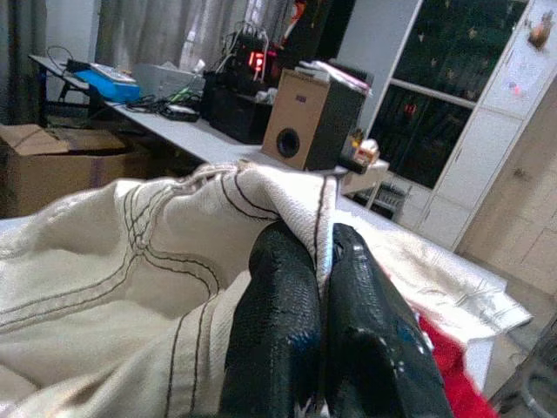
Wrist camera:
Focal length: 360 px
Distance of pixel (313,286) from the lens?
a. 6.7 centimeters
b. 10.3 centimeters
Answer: a
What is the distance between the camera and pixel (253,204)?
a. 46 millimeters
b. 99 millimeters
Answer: b
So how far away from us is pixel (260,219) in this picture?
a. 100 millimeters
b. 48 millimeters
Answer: a
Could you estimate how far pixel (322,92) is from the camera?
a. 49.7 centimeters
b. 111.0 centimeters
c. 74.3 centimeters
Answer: b
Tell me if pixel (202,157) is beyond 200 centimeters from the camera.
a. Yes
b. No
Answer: b
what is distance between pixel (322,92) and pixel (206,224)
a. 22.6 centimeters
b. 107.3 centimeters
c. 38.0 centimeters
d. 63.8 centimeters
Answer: b
